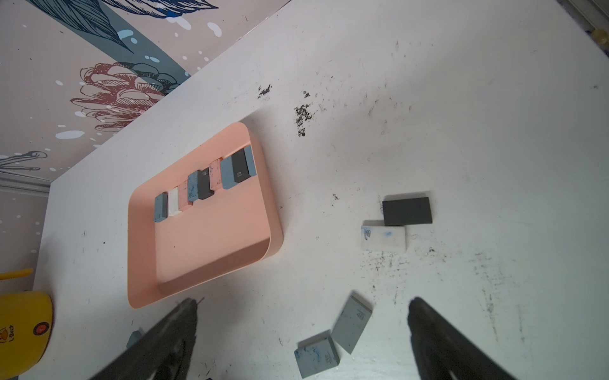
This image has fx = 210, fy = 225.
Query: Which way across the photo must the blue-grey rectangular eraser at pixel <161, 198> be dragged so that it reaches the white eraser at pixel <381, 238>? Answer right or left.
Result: right
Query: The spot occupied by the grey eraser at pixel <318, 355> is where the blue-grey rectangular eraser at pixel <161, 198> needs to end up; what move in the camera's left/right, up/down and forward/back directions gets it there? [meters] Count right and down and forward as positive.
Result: (+0.275, +0.148, -0.165)
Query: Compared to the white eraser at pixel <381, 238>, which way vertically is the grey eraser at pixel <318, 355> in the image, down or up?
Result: down
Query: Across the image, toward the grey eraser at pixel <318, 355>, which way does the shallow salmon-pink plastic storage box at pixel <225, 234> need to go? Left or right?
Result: right
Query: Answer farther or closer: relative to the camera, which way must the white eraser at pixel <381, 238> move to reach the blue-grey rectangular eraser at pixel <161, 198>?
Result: farther
